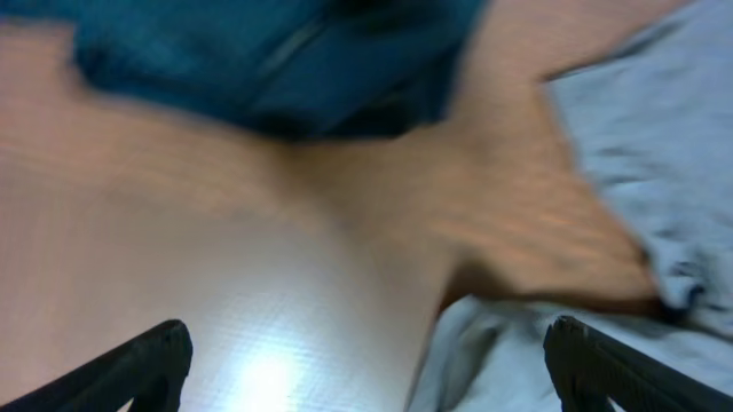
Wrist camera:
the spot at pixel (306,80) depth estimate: 16.7 cm
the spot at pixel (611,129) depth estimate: 27.2 cm
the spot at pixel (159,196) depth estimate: 23.3 cm
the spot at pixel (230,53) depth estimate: 17.9 cm
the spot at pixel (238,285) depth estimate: 23.7 cm
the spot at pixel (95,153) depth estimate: 22.9 cm
